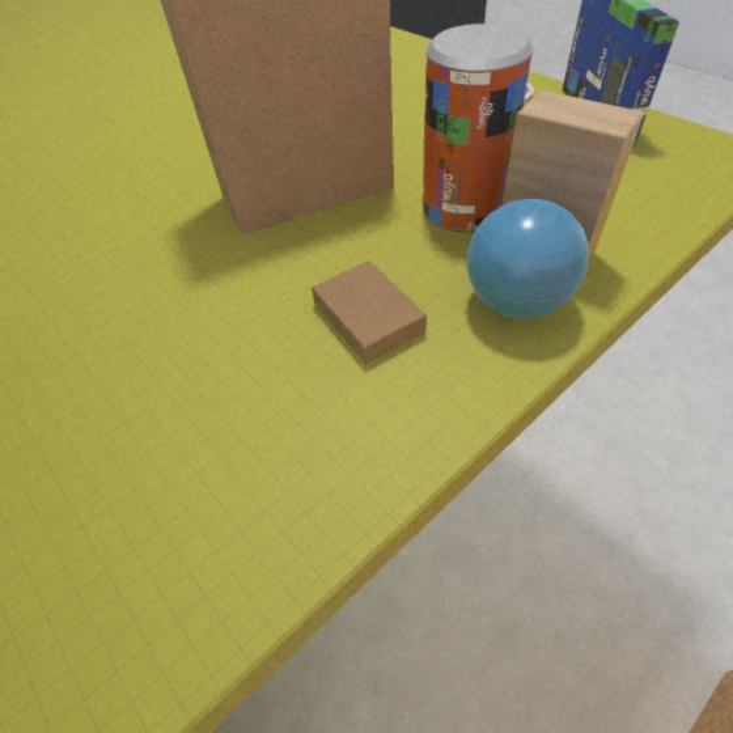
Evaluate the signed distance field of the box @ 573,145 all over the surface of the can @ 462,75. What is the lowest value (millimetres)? 11
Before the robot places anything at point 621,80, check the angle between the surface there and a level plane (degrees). 90
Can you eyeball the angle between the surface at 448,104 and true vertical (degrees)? 0
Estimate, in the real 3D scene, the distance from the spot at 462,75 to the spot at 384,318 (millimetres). 153
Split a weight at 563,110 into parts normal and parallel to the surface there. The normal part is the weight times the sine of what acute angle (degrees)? 90
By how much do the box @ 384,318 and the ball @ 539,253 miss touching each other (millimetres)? 34
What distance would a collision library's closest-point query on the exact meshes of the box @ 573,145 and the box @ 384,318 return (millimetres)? 91
